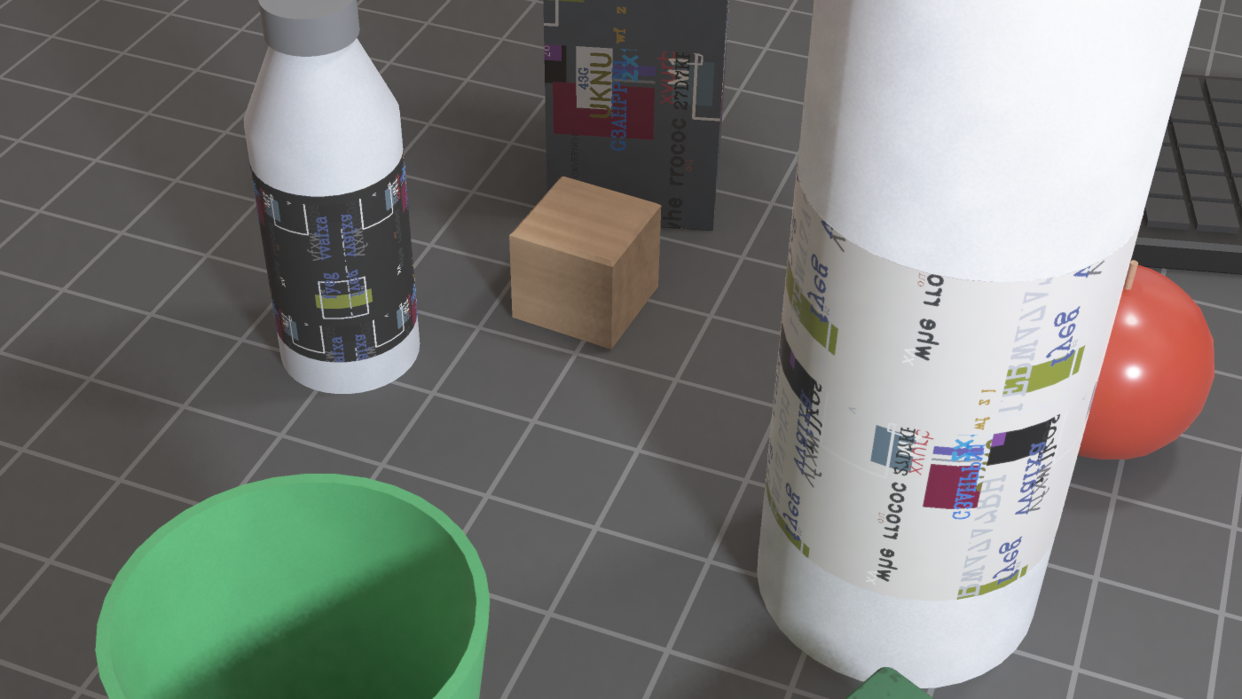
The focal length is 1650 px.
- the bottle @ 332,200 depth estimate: 0.533 m
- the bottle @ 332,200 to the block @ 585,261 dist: 0.097 m
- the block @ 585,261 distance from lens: 0.585 m
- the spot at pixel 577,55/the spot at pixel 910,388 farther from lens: the spot at pixel 577,55
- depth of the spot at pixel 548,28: 0.609 m
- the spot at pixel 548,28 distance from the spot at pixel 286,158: 0.131 m
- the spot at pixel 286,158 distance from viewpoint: 0.523 m
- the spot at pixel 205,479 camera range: 0.554 m
